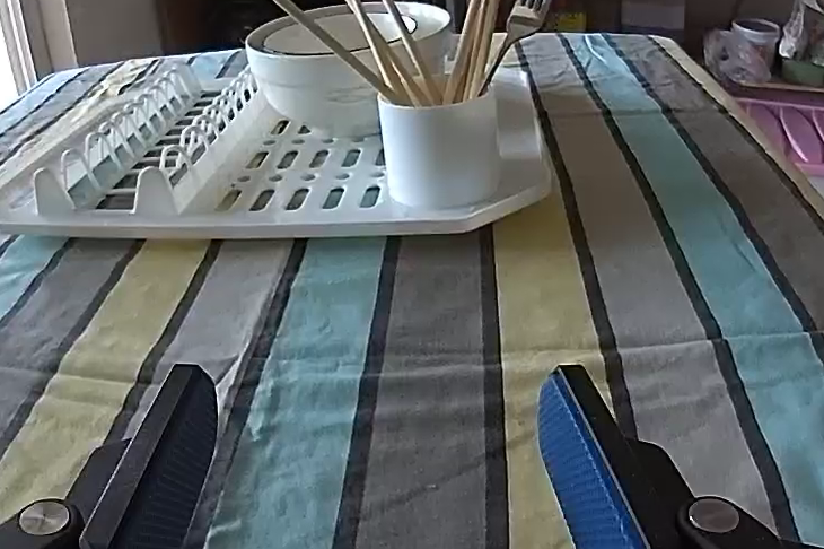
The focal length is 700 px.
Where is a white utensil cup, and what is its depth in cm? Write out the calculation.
Position in the image: (443, 154)
Opposite edges: (385, 157), (499, 144)
Apparent span = sqrt((499 - 385)**2 + (157 - 144)**2) = 115 px
Actual span ~ 6.4 cm
Depth = focal length * actual span / apparent span = 700 * 6.4 / 115 = 39.0 cm
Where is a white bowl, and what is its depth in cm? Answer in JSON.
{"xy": [305, 81], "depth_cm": 46.1}
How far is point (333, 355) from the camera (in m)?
0.30
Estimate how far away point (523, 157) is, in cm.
42.7
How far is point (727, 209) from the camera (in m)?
0.38
